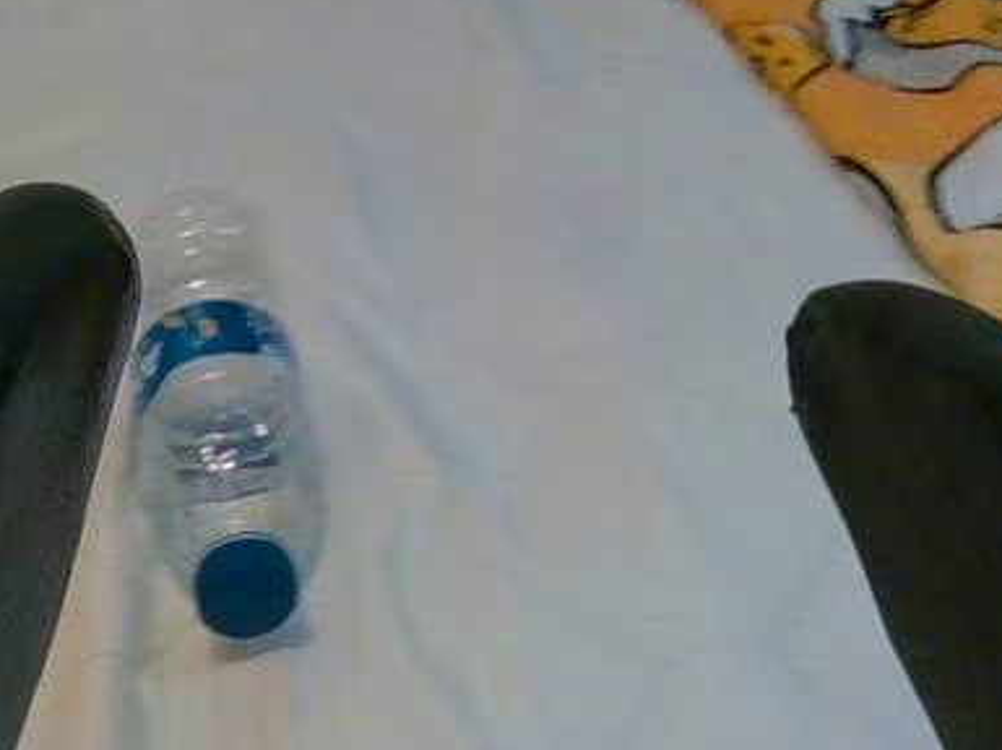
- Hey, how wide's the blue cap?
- I'd put it at 2.9 cm.
